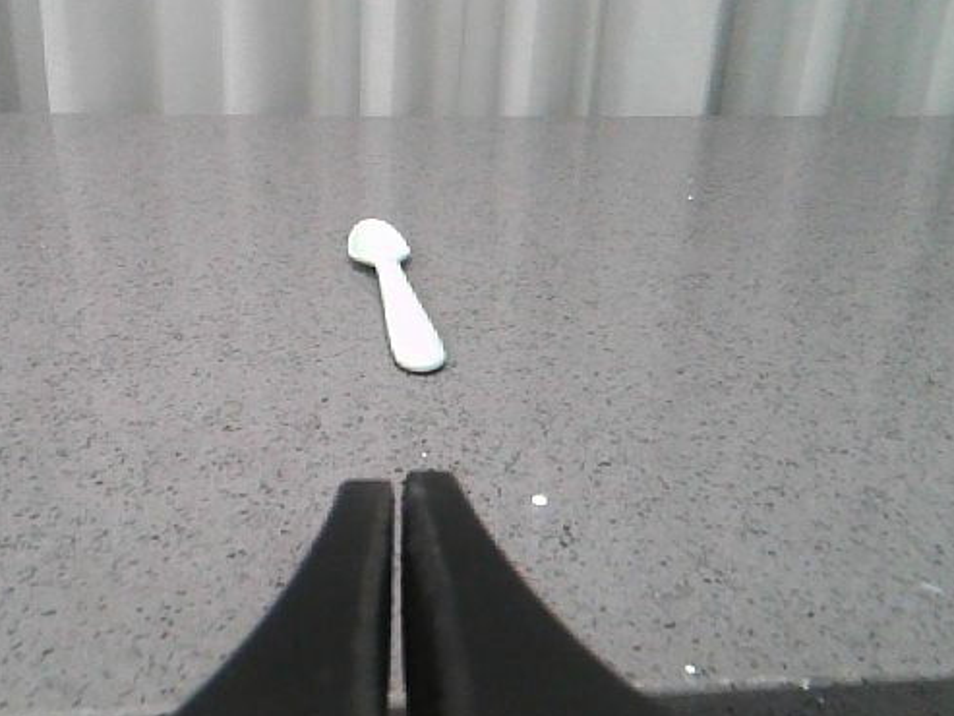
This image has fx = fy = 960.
Is the spoon near (399, 295) less than 20 cm from the gripper's fingertips? Write 1 for yes and 0 for no.
0
